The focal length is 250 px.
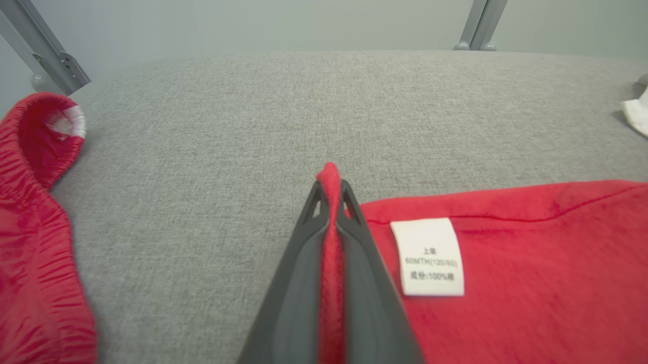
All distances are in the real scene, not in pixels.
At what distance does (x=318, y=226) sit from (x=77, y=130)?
0.184m

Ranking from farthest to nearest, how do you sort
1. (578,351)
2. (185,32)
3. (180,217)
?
1. (185,32)
2. (180,217)
3. (578,351)

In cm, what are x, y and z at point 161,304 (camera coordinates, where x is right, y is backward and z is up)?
(-6.5, -9.7, -5.3)

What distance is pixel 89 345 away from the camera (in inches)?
3.15

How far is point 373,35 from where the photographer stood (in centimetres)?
56.0

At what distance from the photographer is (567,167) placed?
0.137 metres

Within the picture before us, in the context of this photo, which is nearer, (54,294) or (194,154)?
(54,294)

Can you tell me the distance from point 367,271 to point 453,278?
0.157 feet

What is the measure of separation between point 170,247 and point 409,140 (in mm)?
141

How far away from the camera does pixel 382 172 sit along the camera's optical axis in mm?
137

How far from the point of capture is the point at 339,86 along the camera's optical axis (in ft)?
0.648

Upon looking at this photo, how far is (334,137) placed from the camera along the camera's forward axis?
15.7cm

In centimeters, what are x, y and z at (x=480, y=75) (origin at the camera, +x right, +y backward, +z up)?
(13.7, -21.1, 8.7)

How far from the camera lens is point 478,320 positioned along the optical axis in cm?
8.6

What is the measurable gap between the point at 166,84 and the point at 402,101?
0.202 m

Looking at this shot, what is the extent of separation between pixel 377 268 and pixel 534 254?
0.268 feet

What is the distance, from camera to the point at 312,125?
6.52 inches

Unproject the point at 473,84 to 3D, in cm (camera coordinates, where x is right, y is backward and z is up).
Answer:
(12.3, -19.9, 7.4)

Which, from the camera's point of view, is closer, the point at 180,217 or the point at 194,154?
the point at 180,217

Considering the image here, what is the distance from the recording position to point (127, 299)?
9.9 cm

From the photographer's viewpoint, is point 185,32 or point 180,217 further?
point 185,32

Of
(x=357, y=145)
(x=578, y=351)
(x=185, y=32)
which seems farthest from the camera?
(x=185, y=32)
